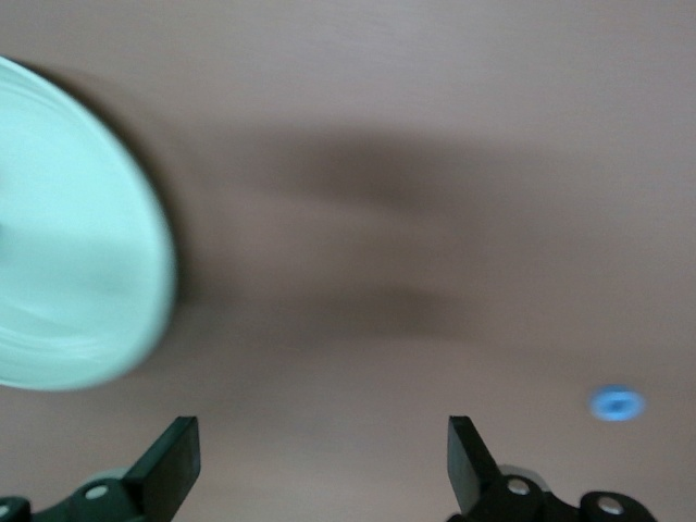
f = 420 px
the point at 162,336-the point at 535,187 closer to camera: point at 535,187
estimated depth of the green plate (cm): 25.0
